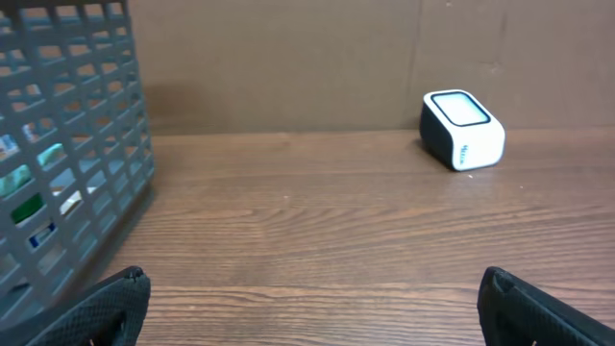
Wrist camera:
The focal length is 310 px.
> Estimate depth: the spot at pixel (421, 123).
I'd estimate 20.8 inches.
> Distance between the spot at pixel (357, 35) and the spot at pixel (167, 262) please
Somewhere around 18.1 inches.
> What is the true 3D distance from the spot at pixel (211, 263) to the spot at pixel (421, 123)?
They're about 15.7 inches apart.
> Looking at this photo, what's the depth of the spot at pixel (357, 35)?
It's about 21.3 inches away.
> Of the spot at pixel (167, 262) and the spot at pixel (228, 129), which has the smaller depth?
The spot at pixel (167, 262) is the nearer one.
